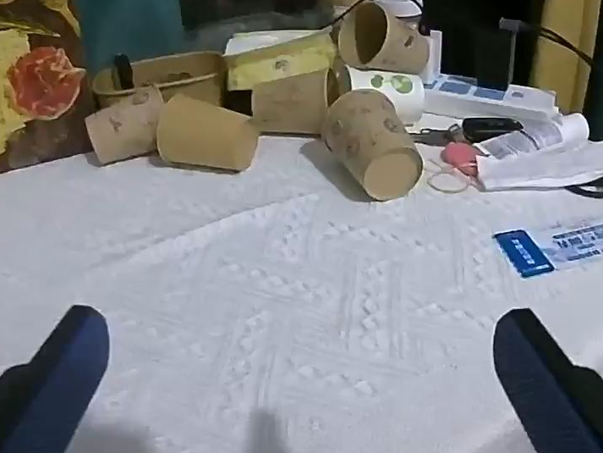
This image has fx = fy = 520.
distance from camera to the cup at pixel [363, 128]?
around 44.6 cm
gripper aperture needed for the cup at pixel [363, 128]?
around 6.2 cm
